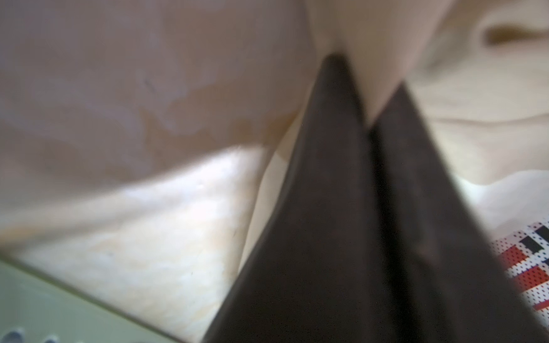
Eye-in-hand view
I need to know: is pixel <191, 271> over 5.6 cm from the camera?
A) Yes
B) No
A
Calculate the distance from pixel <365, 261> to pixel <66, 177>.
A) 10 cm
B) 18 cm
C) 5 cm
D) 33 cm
A
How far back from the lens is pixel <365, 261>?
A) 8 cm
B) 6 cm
B
